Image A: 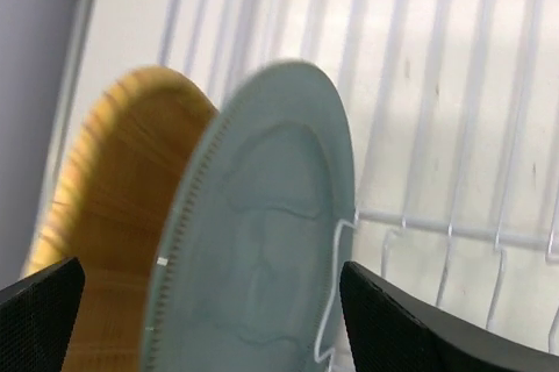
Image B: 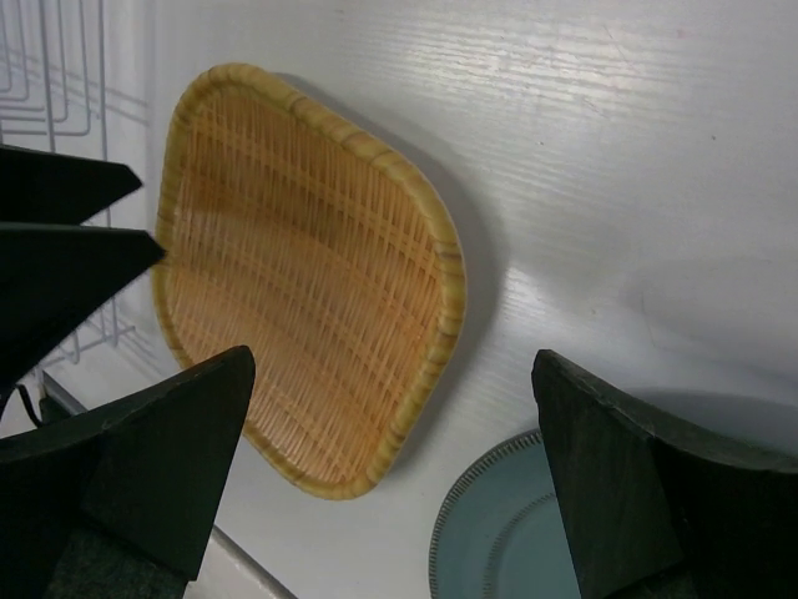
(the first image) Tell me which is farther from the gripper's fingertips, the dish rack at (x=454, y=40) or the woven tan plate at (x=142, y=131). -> The dish rack.
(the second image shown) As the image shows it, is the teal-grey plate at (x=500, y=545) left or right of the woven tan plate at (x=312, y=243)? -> Right.
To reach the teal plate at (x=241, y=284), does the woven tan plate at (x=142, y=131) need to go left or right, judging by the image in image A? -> Right.
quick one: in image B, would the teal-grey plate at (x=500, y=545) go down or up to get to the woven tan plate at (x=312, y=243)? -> Up.
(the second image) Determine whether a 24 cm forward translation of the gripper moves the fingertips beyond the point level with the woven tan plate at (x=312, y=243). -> Yep.
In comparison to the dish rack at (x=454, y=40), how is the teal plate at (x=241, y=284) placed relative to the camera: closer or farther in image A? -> Closer.
